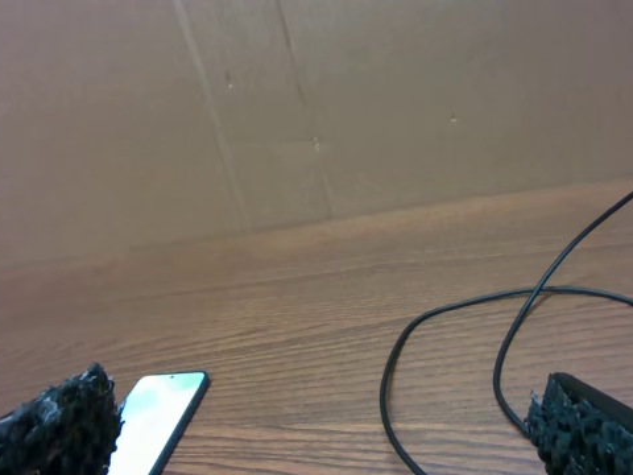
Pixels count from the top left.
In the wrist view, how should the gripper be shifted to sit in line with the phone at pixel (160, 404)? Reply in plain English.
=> To center the phone at pixel (160, 404) on the tool axis, the gripper moves 153mm to the left and 213mm down.
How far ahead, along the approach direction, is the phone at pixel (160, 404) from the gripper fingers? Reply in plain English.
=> For the fingertips to be even with the phone at pixel (160, 404), the arm must advance 200mm.
